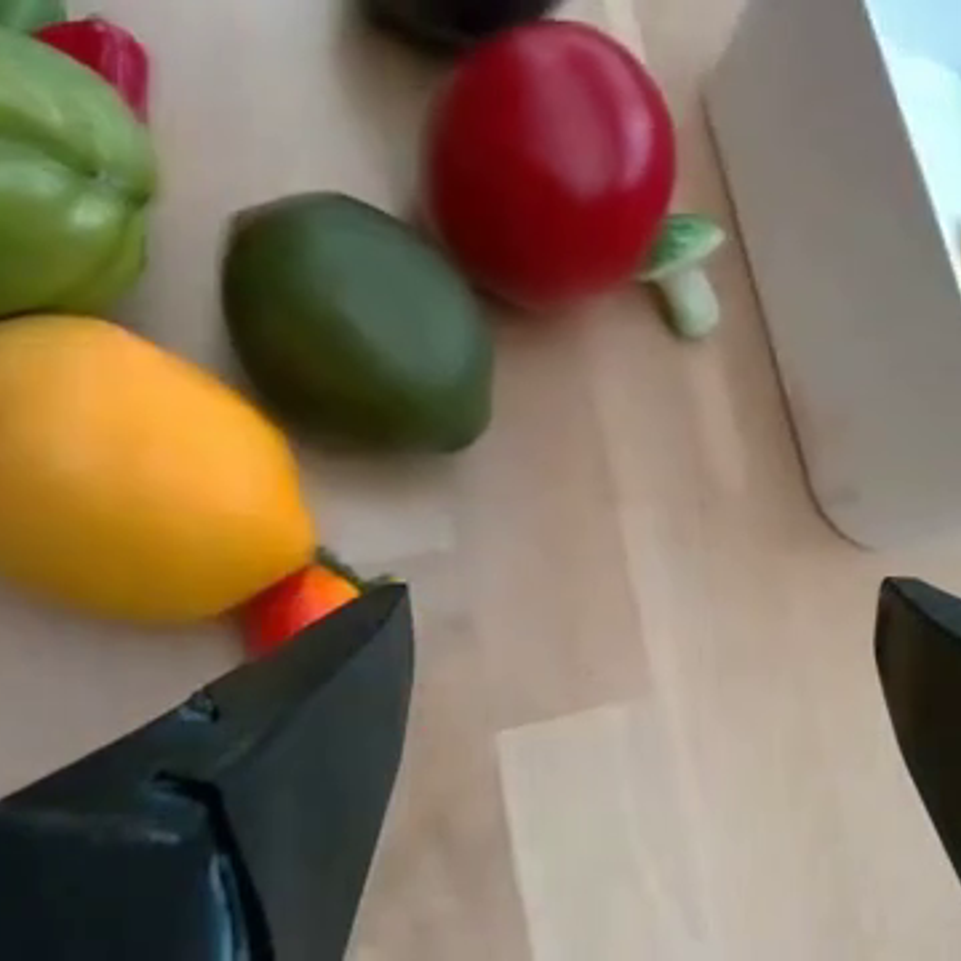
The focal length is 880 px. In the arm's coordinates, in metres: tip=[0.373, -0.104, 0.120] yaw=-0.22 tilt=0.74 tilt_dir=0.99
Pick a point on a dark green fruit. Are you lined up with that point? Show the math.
Dark green fruit: at (351, 305)
Spot straight below the gripper: (444, 703)
Offset right in the picture ~ -0.033 m
Offset up in the picture ~ 0.081 m
Picture right, in the arm's axes = (cos(yaw), sin(yaw)) = (cos(-0.22), sin(-0.22)) = (0.976, -0.218)
Picture up, in the arm's axes = (-sin(yaw), cos(yaw)) = (0.218, 0.976)
Move = offset right * picture right + offset up * picture up = -0.033 * (0.976, -0.218) + 0.081 * (0.218, 0.976) = (-0.015, 0.086) m
Target = tip + move = (0.373, -0.104) + (-0.015, 0.086) = (0.358, -0.018) m
Distance to move = sqrt((-0.015)**2 + 0.086**2) = 0.087 m
Lined up (within 0.02 m)? 0.087 >= 0.02, so no
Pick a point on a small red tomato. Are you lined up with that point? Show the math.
Small red tomato: at (551, 129)
Spot straight below the gripper: (444, 703)
Offset right in the picture ~ 0.008 m
Offset up in the picture ~ 0.130 m
Picture right, in the arm's axes = (cos(yaw), sin(yaw)) = (cos(-0.22), sin(-0.22)) = (0.976, -0.218)
Picture up, in the arm's axes = (-sin(yaw), cos(yaw)) = (0.218, 0.976)
Move = offset right * picture right + offset up * picture up = 0.008 * (0.976, -0.218) + 0.130 * (0.218, 0.976) = (0.036, 0.125) m
Target = tip + move = (0.373, -0.104) + (0.036, 0.125) = (0.409, 0.021) m
Distance to move = sqrt(0.036**2 + 0.125**2) = 0.130 m
Lined up (within 0.02 m)? 0.130 >= 0.02, so no
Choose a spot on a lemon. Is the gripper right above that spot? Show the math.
Lemon: at (108, 481)
Spot straight below the gripper: (444, 703)
Offset right in the picture ~ -0.075 m
Offset up in the picture ~ 0.033 m
Picture right, in the arm's axes = (cos(yaw), sin(yaw)) = (cos(-0.22), sin(-0.22)) = (0.976, -0.218)
Picture up, in the arm's axes = (-sin(yaw), cos(yaw)) = (0.218, 0.976)
Move = offset right * picture right + offset up * picture up = -0.075 * (0.976, -0.218) + 0.033 * (0.218, 0.976) = (-0.066, 0.049) m
Target = tip + move = (0.373, -0.104) + (-0.066, 0.049) = (0.307, -0.055) m
Distance to move = sqrt((-0.066)**2 + 0.049**2) = 0.082 m
Lined up (within 0.02 m)? 0.082 >= 0.02, so no
